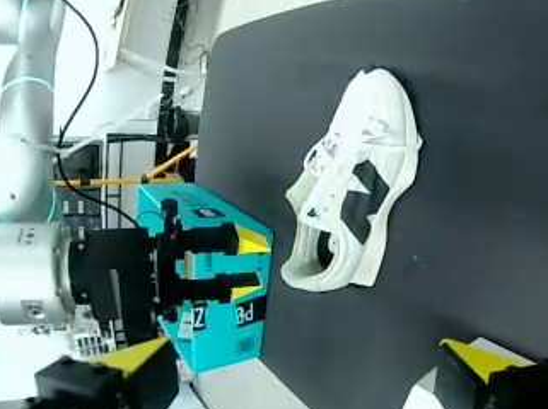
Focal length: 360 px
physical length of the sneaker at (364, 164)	27.5 cm
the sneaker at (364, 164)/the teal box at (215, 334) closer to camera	the sneaker
